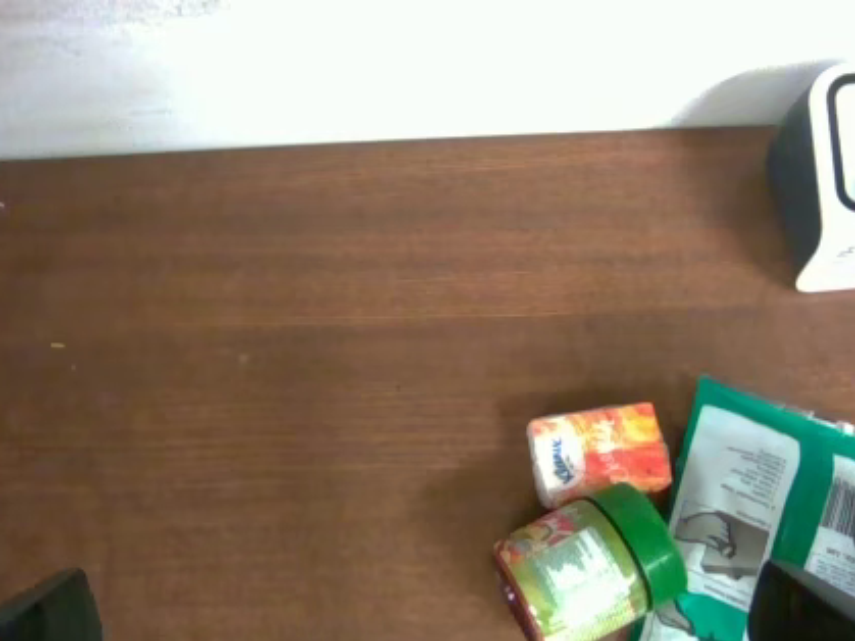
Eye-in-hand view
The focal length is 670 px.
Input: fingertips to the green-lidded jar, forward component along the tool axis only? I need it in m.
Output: Roughly 0.181 meters
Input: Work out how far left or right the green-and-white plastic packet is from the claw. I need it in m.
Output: Right 0.217 meters
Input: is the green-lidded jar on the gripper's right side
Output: Yep
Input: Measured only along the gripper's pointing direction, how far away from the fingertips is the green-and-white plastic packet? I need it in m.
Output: Roughly 0.265 meters
